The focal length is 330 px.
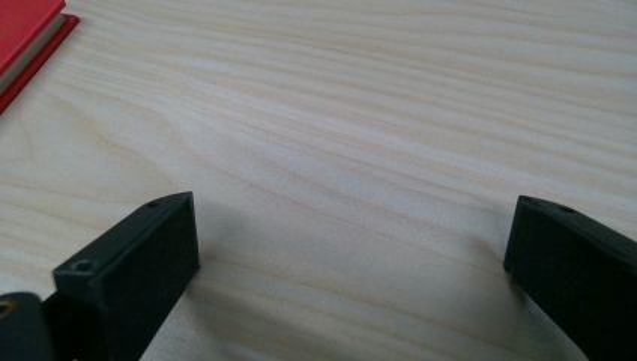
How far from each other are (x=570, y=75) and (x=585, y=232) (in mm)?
98

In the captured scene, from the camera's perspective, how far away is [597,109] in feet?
0.405

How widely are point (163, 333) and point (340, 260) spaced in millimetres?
52

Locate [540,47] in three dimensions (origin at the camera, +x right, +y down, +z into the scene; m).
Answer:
(0.095, -0.057, 0.139)

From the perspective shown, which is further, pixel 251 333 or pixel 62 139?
pixel 62 139

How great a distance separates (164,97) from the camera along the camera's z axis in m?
0.126

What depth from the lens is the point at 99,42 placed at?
141 mm

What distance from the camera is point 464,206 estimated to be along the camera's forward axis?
10.5 cm

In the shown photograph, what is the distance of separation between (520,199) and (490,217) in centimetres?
2.4

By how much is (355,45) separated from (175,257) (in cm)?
11.1

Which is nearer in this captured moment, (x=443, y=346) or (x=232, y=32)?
(x=443, y=346)

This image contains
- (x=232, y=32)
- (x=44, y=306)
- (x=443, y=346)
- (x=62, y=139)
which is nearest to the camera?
(x=44, y=306)

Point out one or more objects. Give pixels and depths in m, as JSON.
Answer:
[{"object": "red cover", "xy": [26, 29], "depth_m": 0.128}]

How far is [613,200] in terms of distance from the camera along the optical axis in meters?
0.106

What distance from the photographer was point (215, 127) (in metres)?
0.120

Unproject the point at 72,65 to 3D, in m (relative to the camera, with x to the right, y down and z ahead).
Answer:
(-0.102, -0.048, 0.134)

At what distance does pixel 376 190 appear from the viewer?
108 mm

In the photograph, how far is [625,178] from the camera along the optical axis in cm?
11.0
